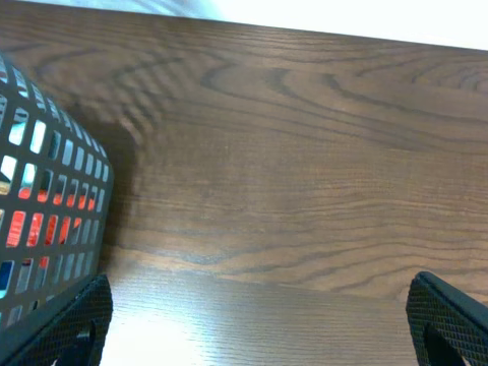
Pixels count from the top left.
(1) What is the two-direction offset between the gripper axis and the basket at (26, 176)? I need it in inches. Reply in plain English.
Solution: The sideways and vertical offset from the gripper's axis to the basket at (26, 176) is 6.8 in to the left and 1.0 in down.
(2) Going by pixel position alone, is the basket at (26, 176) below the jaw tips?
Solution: No.
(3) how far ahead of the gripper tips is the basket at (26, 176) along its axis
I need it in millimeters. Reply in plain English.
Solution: Along the tool axis, the basket at (26, 176) sits beyond the tool tip by 147 mm.
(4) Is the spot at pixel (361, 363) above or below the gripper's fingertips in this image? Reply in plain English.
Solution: The spot at pixel (361, 363) appears below the gripper's fingertips in the image.
